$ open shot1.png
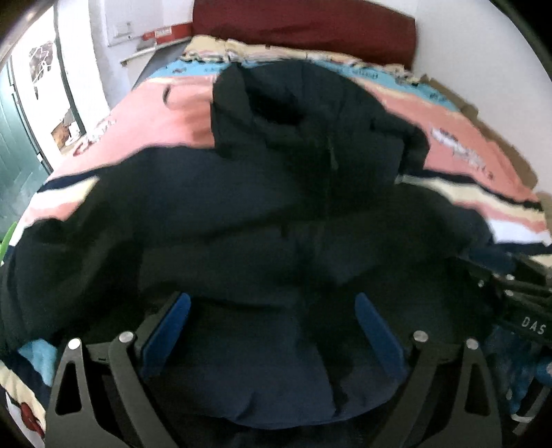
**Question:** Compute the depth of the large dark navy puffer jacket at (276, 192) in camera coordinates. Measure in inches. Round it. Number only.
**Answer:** 8

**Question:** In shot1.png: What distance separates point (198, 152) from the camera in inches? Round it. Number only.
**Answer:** 9

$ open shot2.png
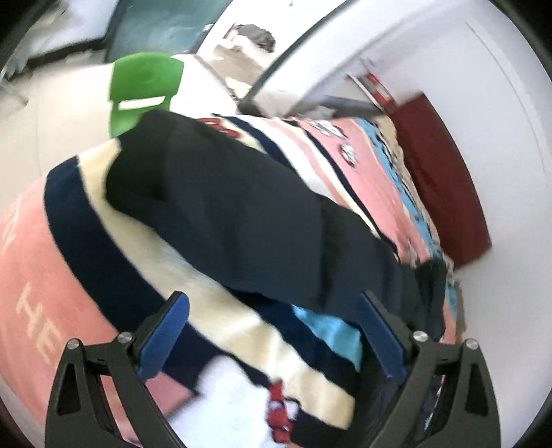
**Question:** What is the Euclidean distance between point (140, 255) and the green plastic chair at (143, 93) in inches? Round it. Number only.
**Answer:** 25

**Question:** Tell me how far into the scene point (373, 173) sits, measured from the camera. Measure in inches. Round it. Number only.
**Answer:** 26

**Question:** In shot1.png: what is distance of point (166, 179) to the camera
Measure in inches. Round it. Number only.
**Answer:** 8

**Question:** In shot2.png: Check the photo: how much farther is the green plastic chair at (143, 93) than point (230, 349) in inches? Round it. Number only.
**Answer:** 12

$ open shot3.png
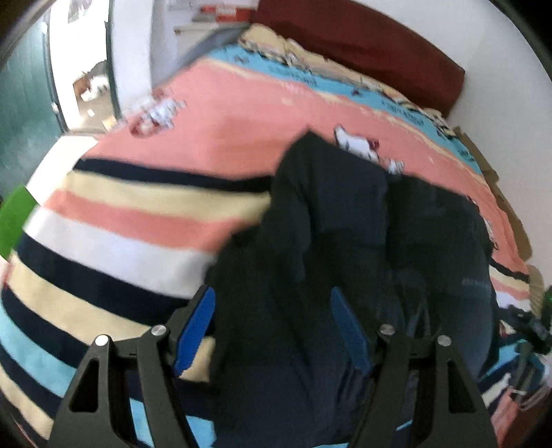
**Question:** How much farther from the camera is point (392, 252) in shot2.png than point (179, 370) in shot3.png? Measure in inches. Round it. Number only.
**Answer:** 10

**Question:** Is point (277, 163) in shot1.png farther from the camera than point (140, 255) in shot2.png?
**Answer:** Yes.

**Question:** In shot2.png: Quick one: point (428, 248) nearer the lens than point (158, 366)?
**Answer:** No.

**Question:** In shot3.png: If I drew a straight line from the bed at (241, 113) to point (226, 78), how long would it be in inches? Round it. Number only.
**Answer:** 10

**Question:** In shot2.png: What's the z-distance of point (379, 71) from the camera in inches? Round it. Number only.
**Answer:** 40

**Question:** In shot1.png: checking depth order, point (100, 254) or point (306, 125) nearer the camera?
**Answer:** point (100, 254)

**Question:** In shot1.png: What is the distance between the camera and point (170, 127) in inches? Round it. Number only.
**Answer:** 13

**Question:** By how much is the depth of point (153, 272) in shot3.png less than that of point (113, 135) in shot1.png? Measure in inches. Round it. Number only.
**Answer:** 6

